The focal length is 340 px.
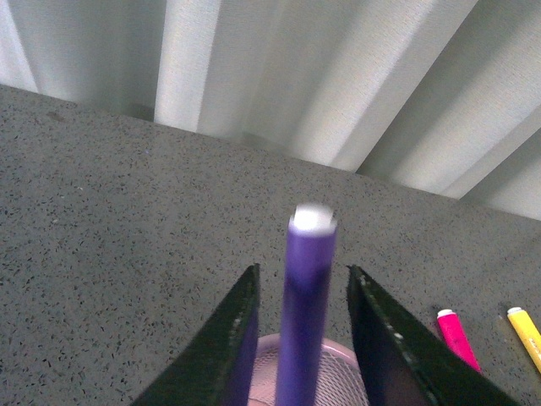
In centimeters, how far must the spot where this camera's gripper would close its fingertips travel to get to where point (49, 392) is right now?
15.7

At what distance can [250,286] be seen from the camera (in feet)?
0.291

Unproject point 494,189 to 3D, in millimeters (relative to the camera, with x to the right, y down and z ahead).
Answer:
(318, -25, 473)

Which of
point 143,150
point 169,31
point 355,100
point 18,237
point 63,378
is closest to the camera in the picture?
point 63,378

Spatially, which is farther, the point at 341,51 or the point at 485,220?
the point at 485,220

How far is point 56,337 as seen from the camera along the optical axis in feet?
0.612

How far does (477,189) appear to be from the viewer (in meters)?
0.473

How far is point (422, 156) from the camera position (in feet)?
1.325

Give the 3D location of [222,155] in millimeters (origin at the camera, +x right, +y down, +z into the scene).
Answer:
(-48, -52, 337)

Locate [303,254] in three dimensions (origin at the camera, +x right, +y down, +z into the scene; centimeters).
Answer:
(0.8, 1.2, 8.5)

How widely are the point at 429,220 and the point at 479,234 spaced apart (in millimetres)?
71

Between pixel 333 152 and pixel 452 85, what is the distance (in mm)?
140

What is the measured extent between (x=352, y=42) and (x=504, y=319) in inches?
11.66

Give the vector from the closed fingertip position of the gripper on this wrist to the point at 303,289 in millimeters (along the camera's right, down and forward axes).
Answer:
(0, 0, -13)

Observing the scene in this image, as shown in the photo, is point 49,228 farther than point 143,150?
No

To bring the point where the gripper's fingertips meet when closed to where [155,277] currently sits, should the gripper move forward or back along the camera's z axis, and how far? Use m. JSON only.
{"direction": "forward", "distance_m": 0.127}

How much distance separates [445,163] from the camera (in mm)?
390

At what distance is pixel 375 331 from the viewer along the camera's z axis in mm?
79

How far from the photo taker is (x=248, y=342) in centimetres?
8.0

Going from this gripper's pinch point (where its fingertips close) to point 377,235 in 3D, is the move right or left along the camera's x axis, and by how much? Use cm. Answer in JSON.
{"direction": "right", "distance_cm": 9.7}

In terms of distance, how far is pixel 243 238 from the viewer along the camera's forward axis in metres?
0.276

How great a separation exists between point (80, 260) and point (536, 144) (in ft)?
1.653

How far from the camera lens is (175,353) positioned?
0.201m

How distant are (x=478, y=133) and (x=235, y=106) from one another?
255 mm

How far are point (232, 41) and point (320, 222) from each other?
0.791 ft

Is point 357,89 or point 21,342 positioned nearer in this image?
point 21,342

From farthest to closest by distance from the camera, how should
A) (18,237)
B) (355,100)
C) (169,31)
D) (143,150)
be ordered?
(355,100) → (143,150) → (169,31) → (18,237)
